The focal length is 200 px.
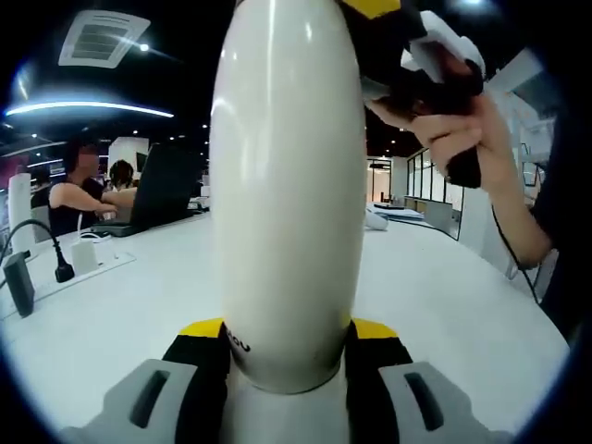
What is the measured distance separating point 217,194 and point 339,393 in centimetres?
10.7

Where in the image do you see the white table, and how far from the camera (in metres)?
(444, 296), 0.145 metres

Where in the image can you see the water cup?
(287, 185)

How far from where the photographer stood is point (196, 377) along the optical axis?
49 mm

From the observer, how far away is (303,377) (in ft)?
0.24

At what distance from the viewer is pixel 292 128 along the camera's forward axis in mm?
51

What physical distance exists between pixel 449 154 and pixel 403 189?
6049 millimetres

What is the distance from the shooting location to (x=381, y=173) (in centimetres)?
505.9

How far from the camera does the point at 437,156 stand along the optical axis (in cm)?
11.9

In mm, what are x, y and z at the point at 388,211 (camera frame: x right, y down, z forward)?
(348, -66, 687)

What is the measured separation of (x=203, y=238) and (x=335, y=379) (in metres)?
0.35

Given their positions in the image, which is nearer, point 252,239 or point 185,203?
point 252,239

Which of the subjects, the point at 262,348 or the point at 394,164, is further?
the point at 394,164

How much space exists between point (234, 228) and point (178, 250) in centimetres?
28.3

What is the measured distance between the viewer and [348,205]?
6.2 centimetres

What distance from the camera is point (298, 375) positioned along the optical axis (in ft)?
0.23

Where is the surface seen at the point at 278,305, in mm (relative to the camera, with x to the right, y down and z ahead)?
(-6, 26, 63)

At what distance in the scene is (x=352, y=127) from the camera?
0.06m

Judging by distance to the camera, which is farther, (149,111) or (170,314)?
(149,111)
